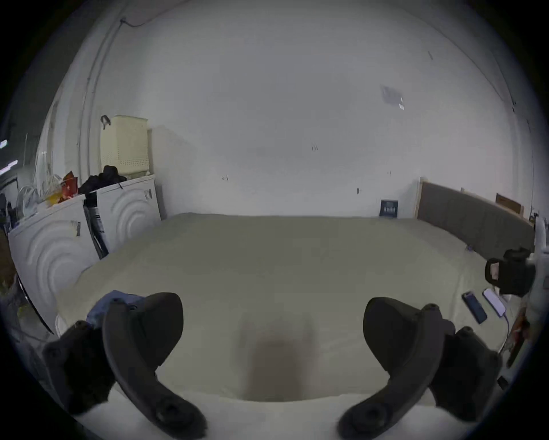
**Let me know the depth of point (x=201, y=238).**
About 775 millimetres.

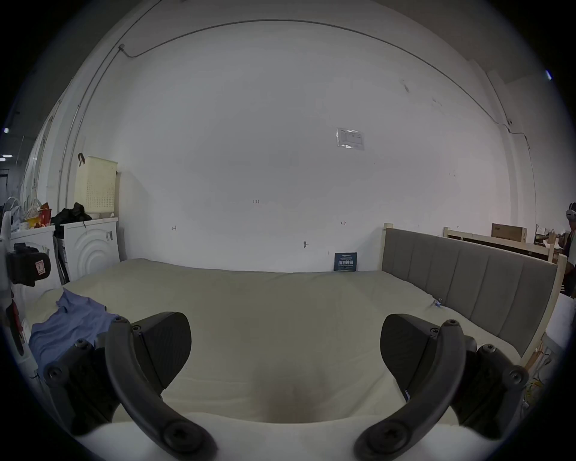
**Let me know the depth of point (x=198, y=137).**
About 1060 millimetres.

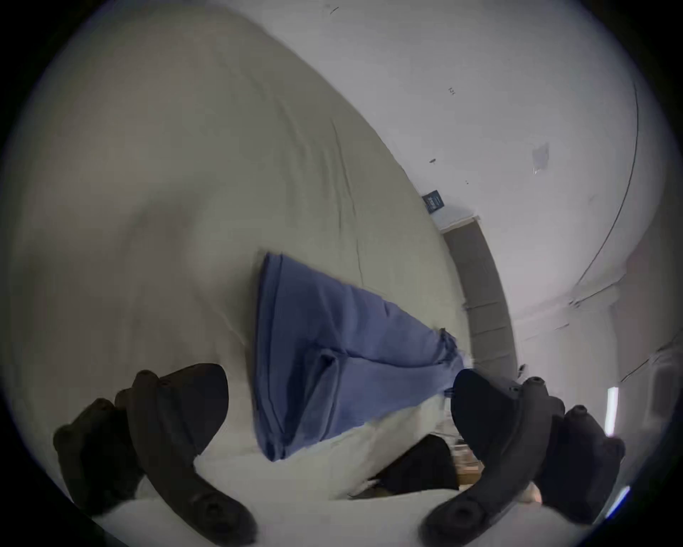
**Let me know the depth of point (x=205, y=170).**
About 140 millimetres.

